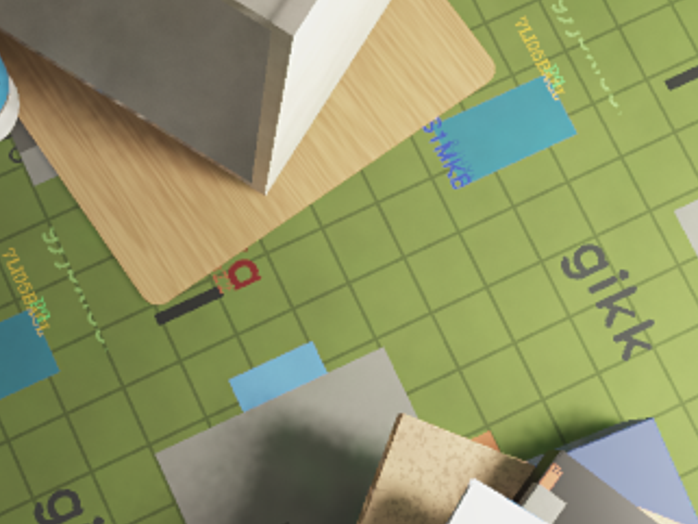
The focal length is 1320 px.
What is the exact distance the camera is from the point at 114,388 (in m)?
0.832

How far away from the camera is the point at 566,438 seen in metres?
0.856

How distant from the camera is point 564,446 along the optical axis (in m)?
0.844

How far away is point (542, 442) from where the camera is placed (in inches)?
33.64

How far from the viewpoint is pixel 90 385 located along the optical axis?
83.1cm

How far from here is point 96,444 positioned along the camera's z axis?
825 mm

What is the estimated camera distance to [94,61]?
852mm

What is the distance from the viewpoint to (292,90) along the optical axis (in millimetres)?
653
